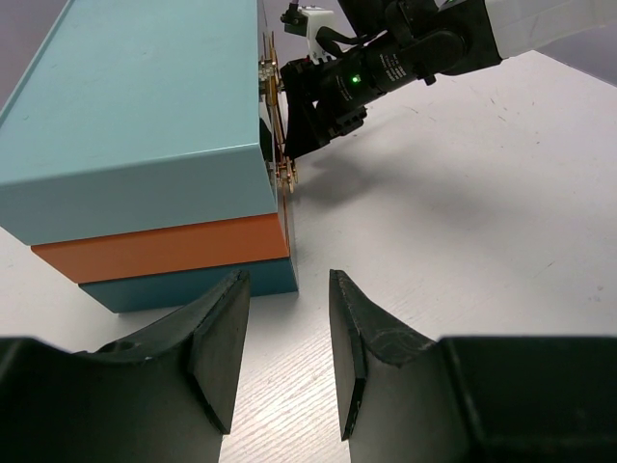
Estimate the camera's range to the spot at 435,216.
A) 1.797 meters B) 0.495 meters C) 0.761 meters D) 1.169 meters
B
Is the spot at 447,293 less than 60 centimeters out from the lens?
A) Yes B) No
A
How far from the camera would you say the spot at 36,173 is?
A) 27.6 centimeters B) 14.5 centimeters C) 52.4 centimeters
A
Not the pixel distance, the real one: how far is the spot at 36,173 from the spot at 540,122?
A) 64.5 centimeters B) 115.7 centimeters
A
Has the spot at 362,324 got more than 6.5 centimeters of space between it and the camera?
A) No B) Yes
B
